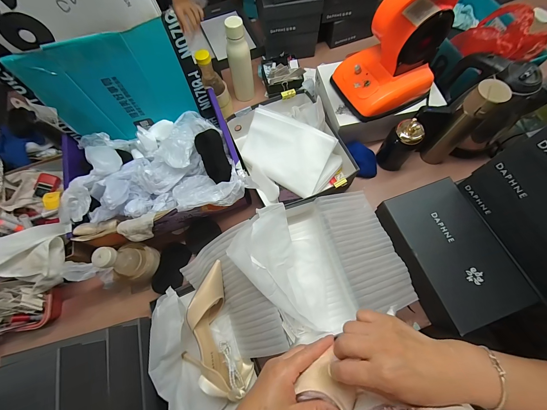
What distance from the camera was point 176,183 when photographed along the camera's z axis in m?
0.590

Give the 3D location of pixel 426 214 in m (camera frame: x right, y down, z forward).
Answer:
(0.347, 0.022, 0.558)

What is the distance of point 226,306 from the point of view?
1.939 feet

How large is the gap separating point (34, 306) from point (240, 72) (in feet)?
2.556

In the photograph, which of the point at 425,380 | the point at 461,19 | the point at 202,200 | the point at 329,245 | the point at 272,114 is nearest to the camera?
the point at 425,380

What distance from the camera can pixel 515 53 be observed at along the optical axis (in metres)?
0.632

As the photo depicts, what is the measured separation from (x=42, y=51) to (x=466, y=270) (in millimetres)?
933

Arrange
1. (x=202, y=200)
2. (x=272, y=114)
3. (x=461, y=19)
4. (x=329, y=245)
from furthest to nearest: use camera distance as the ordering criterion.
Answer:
(x=461, y=19) > (x=272, y=114) > (x=329, y=245) > (x=202, y=200)

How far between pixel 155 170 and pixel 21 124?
0.413 metres

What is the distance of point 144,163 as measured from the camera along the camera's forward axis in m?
0.618

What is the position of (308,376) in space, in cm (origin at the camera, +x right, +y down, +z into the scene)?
(4.2, 20.6, 29.6)

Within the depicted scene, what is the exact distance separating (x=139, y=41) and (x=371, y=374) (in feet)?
2.167

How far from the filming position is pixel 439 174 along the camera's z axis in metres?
0.703

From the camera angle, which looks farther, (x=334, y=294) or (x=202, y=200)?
(x=334, y=294)

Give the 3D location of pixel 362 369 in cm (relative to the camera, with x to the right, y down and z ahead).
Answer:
(8.9, 16.4, 24.6)

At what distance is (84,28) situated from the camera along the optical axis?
1.481 feet

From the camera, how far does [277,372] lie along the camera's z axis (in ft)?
0.931

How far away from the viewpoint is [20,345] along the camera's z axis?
1.998 feet

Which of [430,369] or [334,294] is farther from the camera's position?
[334,294]

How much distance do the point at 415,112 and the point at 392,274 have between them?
1.287 ft

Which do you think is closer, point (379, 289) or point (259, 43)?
point (379, 289)

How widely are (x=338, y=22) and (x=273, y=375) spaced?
979mm

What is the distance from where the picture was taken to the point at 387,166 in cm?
70.2
